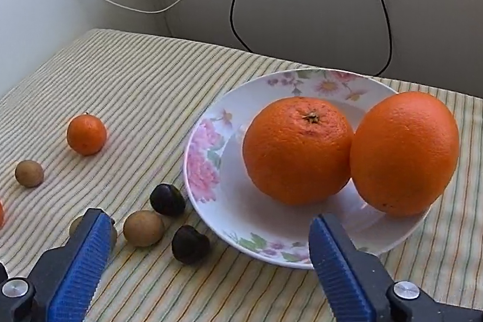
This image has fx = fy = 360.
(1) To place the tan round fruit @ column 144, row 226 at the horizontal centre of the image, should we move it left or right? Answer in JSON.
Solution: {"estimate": "right"}
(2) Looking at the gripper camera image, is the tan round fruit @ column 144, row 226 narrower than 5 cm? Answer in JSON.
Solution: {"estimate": true}
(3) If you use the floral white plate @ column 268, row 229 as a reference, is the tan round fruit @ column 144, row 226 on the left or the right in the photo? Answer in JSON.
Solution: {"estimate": "left"}
